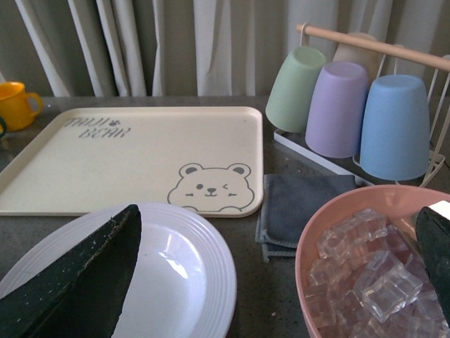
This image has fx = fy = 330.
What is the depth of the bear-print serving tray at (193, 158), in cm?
50.2
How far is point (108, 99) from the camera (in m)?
0.69
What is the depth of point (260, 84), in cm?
69.2
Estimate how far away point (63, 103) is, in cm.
68.6
